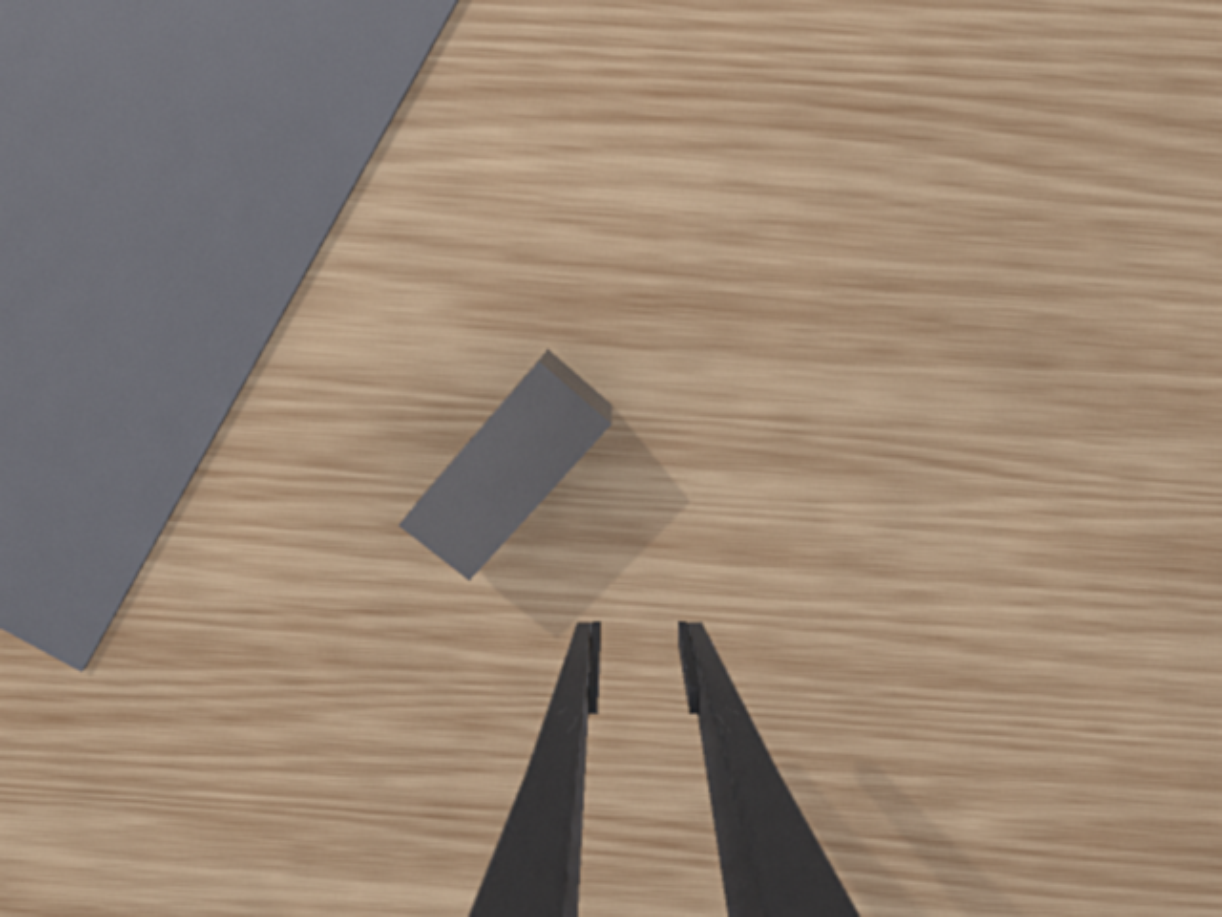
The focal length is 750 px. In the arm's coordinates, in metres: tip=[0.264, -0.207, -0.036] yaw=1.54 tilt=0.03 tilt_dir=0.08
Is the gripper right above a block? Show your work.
Block: pixel (508, 465)
Spot straight below the gripper: (632, 528)
Offset right in the image ≈ -0.032 m
Offset up in the image ≈ 0.026 m
Image right, in the arm's axes = (cos(yaw), sin(yaw)) = (cos(1.54), sin(1.54)) = (0.031, 1.000)
Image up, in the arm's axes = (-sin(yaw), cos(yaw)) = (-1.000, 0.031)
Move = offset right * image right + offset up * image up = -0.032 * (0.031, 1.000) + 0.026 * (-1.000, 0.031) = (-0.027, -0.031) m
Goal = tip + move = (0.264, -0.207) + (-0.027, -0.031) = (0.237, -0.238) m
Distance to move = sqrt((-0.027)^2 + (-0.031)^2) = 0.041 m
Lined up (within 0.02 m)? 0.041 >= 0.02, so no
